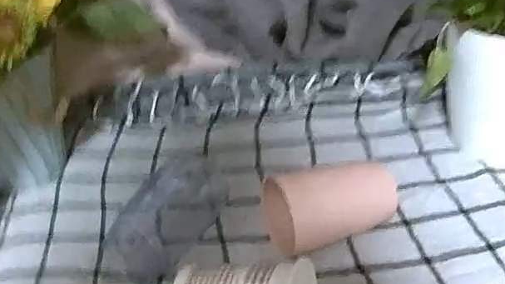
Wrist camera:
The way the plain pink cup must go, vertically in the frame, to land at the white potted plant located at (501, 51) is up.
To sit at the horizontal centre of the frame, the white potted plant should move left.
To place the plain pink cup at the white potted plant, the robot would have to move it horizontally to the right in the image.
